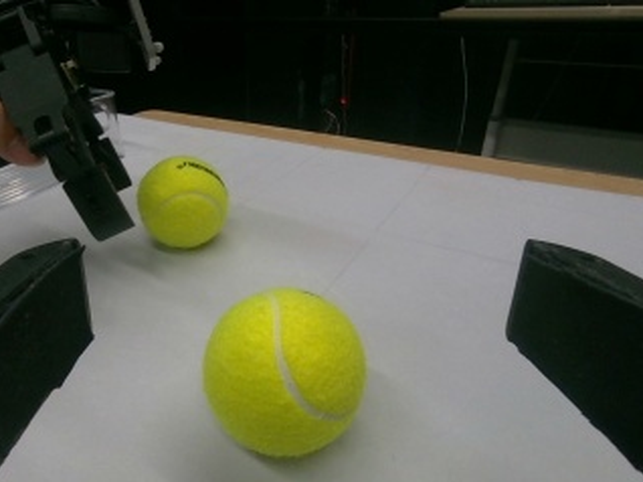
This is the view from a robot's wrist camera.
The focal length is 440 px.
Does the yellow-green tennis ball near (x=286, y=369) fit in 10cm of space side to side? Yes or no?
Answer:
Yes.
